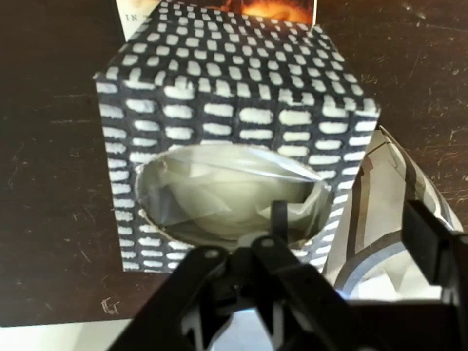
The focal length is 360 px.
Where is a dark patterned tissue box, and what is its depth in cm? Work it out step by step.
Pixel: (214, 67)
Edge pixels: (104, 136), (371, 133)
Span in pixels = √((371 − 104)² + (136 − 133)²) = 267 px
Physical span ≈ 11.0 cm
Depth = focal length × physical span ÷ span in pixels = 360 × 11.0 ÷ 267 = 14.8 cm
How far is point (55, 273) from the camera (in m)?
0.443
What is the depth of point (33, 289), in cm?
45.6
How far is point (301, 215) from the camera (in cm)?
17.5
